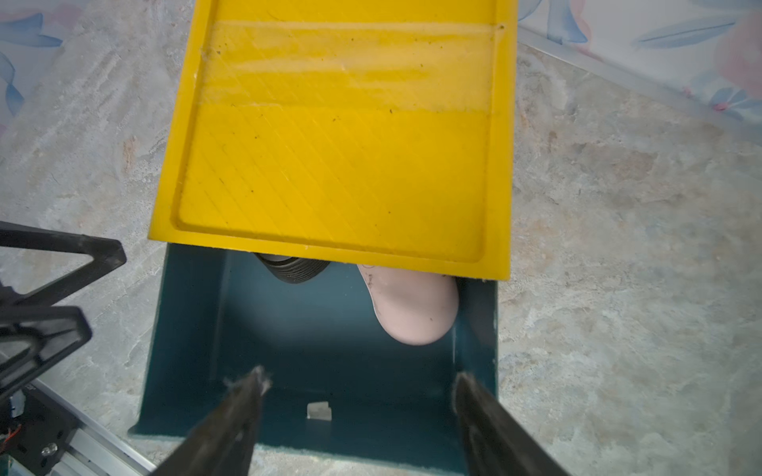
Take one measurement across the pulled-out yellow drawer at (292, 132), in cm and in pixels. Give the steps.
Actual size ≈ 18.4 cm
Edges: (171, 129), (512, 139)
Size in pixels = √((512 − 171)² + (139 − 129)²) = 341 px
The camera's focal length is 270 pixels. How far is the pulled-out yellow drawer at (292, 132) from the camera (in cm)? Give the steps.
Distance = focal length × actual size / size in pixels = 270 × 18.4 / 341 = 14.6 cm
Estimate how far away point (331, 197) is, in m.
0.143
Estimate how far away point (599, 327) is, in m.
0.331
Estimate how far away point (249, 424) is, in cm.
8.5
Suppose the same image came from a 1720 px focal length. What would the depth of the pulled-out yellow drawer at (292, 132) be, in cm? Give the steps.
Distance = focal length × actual size / size in pixels = 1720 × 18.4 / 341 = 92.8 cm
